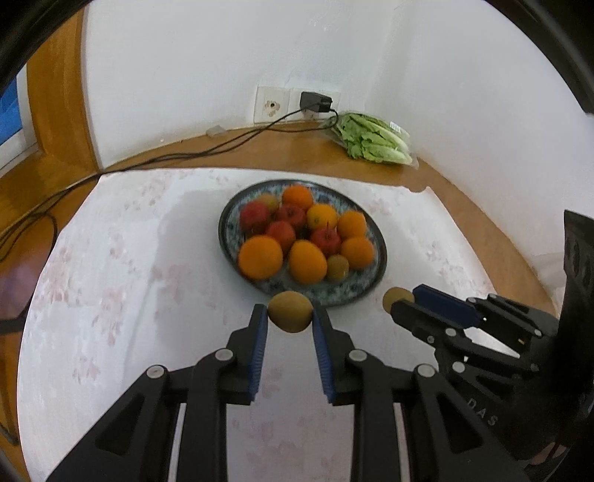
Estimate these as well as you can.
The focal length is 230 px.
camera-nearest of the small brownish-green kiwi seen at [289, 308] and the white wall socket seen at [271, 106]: the small brownish-green kiwi
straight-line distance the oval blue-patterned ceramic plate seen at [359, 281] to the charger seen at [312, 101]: 0.427 m
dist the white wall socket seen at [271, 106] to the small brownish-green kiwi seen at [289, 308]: 0.467 m
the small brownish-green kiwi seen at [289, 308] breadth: 0.024 m
